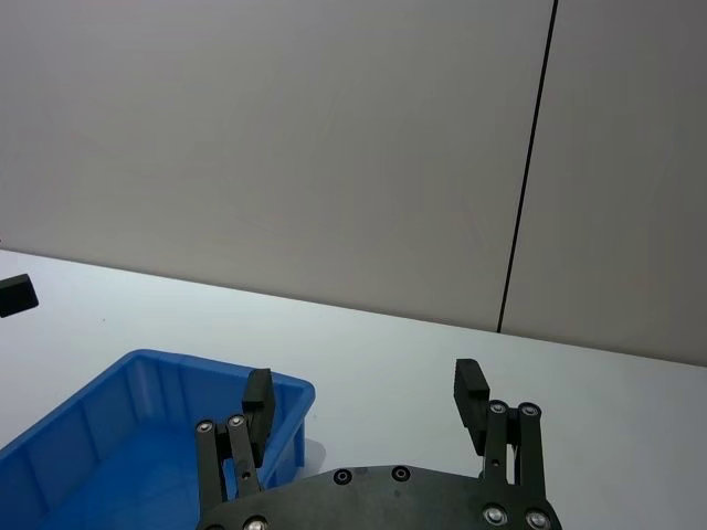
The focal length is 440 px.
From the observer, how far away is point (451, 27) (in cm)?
45.5

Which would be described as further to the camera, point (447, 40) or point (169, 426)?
point (447, 40)

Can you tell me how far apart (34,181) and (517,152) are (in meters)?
0.73

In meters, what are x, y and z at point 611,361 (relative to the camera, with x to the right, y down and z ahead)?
(0.307, 0.114, 0.510)

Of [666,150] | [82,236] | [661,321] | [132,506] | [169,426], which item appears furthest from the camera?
[82,236]

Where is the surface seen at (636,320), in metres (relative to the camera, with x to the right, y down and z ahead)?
(0.335, 0.065, 0.506)

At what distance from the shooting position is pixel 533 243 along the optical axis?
1.681 feet

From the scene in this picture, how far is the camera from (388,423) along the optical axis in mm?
413

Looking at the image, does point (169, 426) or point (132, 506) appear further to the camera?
point (169, 426)

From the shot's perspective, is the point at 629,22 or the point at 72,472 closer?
the point at 72,472

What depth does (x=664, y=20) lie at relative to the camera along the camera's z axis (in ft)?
1.31

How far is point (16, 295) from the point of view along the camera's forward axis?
22.5 centimetres

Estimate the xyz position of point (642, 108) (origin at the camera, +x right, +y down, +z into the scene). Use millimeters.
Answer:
(289, -156, 429)

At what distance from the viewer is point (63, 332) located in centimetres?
54.0

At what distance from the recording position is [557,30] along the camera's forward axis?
1.404 ft

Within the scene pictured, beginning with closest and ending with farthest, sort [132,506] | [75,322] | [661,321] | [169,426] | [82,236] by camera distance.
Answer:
[132,506] < [169,426] < [661,321] < [75,322] < [82,236]

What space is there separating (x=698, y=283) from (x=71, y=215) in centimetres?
87.7

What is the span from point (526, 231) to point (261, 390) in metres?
0.44

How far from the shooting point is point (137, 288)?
0.65 metres

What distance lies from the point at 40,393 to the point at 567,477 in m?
0.51

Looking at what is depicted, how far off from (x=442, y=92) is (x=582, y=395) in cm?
36.0

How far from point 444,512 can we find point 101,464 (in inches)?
14.18

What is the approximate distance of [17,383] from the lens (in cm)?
45.4
